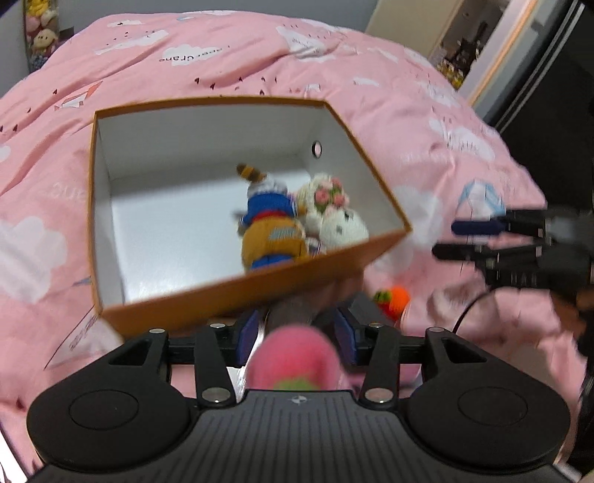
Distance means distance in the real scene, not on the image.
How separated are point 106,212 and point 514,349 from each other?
1.553 feet

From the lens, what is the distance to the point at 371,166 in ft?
1.011

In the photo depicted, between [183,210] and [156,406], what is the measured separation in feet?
0.989

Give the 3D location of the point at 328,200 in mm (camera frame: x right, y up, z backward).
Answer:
(34, 53, -312)

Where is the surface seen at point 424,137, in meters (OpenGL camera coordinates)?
(0.198, 0.174, -0.379)

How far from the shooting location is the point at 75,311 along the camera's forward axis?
0.179 m

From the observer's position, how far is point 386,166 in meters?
0.366

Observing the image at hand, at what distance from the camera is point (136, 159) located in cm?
29.2

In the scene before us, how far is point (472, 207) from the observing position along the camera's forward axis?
32.9cm

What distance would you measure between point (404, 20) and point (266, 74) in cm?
193.5

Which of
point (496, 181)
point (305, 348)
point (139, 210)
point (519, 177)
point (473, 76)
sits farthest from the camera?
point (473, 76)

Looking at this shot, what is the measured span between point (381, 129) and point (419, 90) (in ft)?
1.924

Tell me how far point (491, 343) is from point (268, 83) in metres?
0.592

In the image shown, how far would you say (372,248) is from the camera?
10.68 inches

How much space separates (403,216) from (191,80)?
41.7cm

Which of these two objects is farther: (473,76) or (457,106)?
(473,76)

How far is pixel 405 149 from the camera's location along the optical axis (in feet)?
1.191

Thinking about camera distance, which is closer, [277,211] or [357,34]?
[277,211]

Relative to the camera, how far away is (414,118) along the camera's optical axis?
43.9 centimetres

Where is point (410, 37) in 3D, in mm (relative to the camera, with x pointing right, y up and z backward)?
(926, 1727, -1647)

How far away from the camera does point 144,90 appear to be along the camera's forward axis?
15.37 inches

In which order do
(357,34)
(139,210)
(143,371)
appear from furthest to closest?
(357,34)
(139,210)
(143,371)
